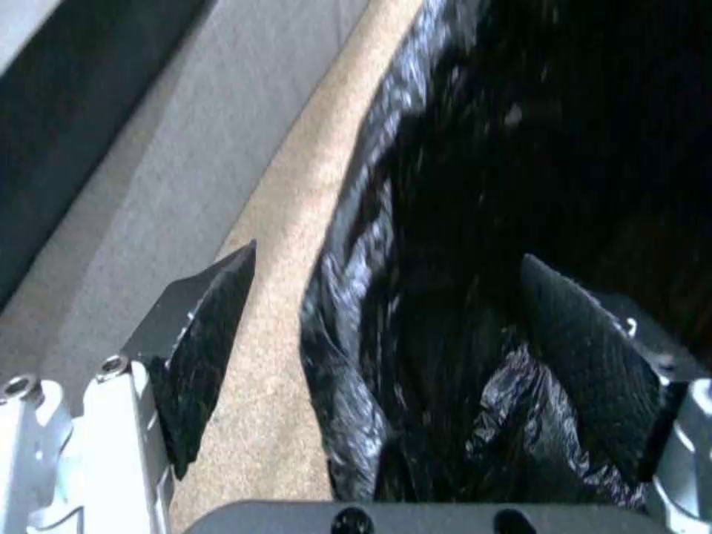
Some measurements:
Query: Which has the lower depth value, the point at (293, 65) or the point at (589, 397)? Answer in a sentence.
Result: The point at (589, 397) is the nearer one.
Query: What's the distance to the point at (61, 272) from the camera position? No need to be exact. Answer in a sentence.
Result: Its depth is about 279 millimetres.
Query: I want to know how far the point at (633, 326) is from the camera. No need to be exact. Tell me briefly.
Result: Roughly 81 millimetres.
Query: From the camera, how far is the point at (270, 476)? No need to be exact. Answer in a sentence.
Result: The depth is 362 millimetres.
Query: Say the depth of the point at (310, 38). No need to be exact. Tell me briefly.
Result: 470 millimetres or so.
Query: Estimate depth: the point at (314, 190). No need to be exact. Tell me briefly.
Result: Estimated at 468 millimetres.
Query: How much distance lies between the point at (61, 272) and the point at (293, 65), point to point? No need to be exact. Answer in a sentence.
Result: I'd say 304 millimetres.
